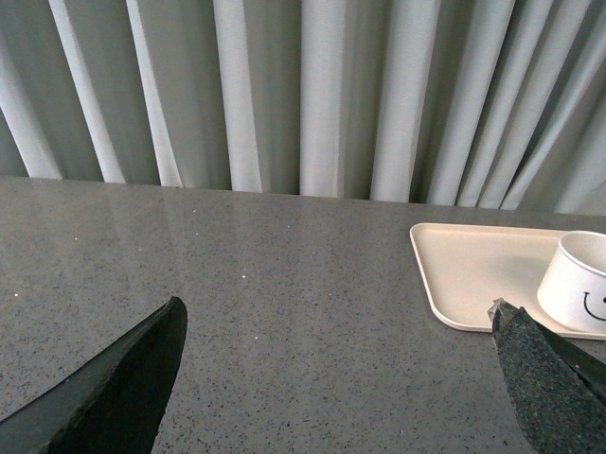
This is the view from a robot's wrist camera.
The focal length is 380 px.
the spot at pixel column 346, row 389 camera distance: 35.0 cm
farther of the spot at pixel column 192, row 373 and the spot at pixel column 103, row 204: The spot at pixel column 103, row 204
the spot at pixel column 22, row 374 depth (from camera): 35.9 cm
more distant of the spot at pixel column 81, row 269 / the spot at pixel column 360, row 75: The spot at pixel column 360, row 75
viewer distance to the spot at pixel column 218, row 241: 56.1 cm
